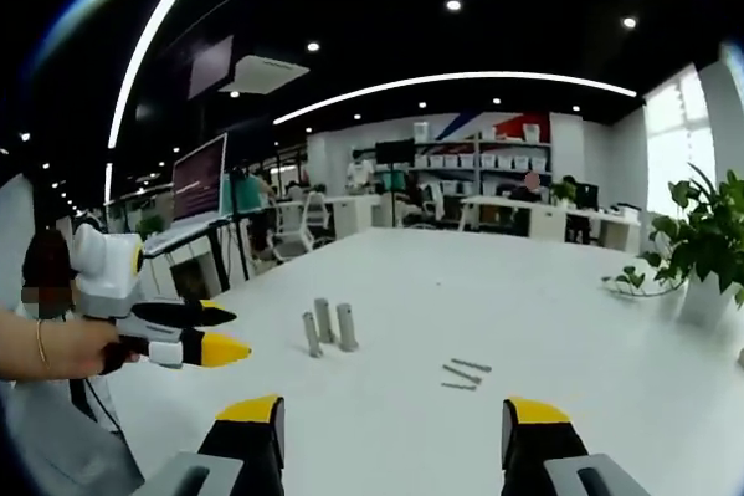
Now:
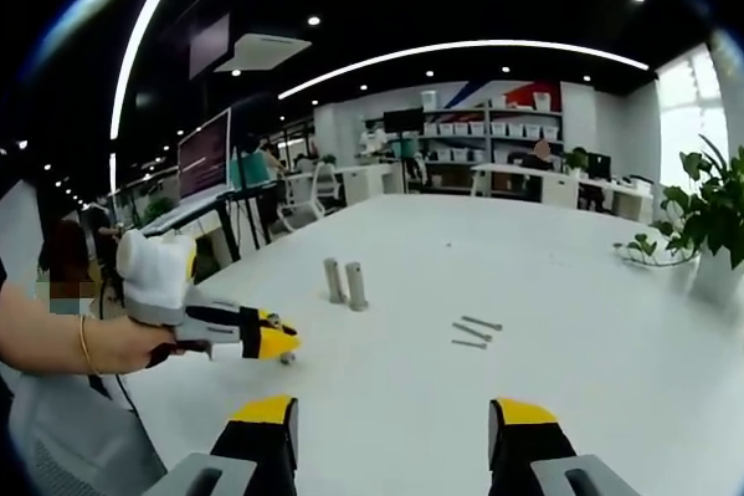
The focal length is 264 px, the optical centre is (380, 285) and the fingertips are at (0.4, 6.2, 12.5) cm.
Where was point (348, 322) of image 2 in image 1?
[337, 364]
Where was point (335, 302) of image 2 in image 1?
[325, 342]
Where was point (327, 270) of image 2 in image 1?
[317, 309]
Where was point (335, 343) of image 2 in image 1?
[324, 385]
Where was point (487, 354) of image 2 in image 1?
[477, 396]
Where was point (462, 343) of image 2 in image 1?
[452, 386]
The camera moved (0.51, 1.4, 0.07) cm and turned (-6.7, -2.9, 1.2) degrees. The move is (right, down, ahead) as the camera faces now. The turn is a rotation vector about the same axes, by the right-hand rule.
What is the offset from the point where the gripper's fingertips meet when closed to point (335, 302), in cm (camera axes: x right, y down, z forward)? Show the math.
Same point in image 1: (325, 342)
Lens distortion: small
With the camera's turn undone = (325, 342) rotated by (6.7, 2.9, -1.2) degrees = (341, 311)
Parallax in y = 311 - 302 = 9 px, too small to triangulate
Depth ≈ 38.2 cm
Right of the camera = (x - centre x) × depth / focal length = (335 - 380) × 38.2 / 264 = -6.5 cm
Down from the camera = (y - centre y) × depth / focal length = (302 - 285) × 38.2 / 264 = 2.5 cm
From the fingertips = (right, down, depth) - fingertips = (-6.5, 2.5, 38.2) - (0.4, 6.2, 12.5) = (-6.9, -3.7, 25.7) cm
Is that point where the fingertips would close? no
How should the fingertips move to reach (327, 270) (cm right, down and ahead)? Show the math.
Same point in image 1: (317, 309)
Lens distortion: small
With the camera's turn undone = (317, 309) rotated by (6.7, 2.9, -1.2) degrees = (331, 279)
Parallax in y = 279 - 270 = 9 px, too small to triangulate
Depth ≈ 36.2 cm
Right of the camera = (x - centre x) × depth / focal length = (327 - 380) × 36.2 / 264 = -7.3 cm
Down from the camera = (y - centre y) × depth / focal length = (270 - 285) × 36.2 / 264 = -2.1 cm
From the fingertips = (right, down, depth) - fingertips = (-7.3, -2.1, 36.2) - (0.4, 6.2, 12.5) = (-7.7, -8.3, 23.7) cm
Is that point where the fingertips would close? no
